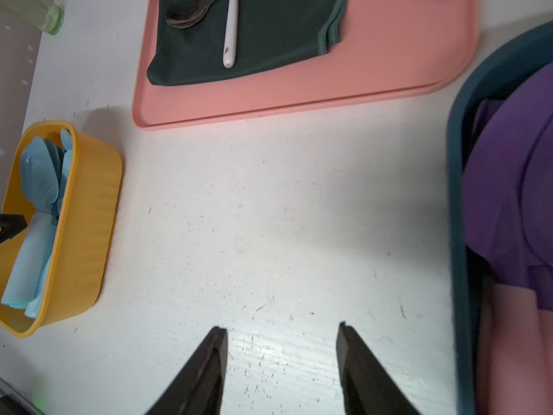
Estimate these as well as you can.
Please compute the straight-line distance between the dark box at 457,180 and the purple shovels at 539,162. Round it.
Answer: Roughly 0.06 m.
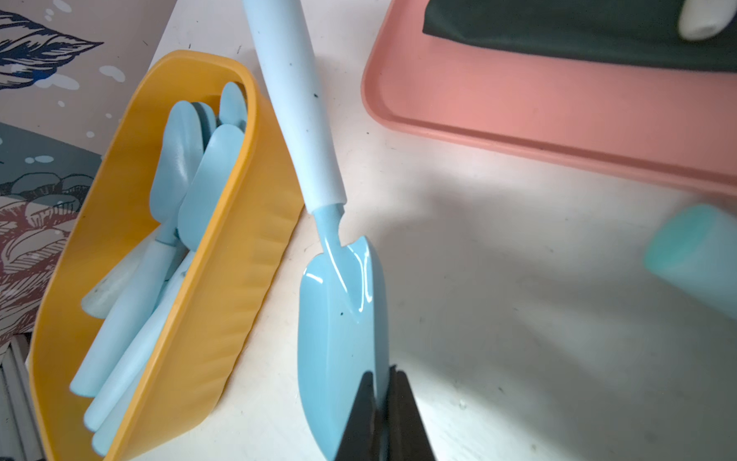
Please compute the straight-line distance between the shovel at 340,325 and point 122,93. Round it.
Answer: Roughly 0.53 m.
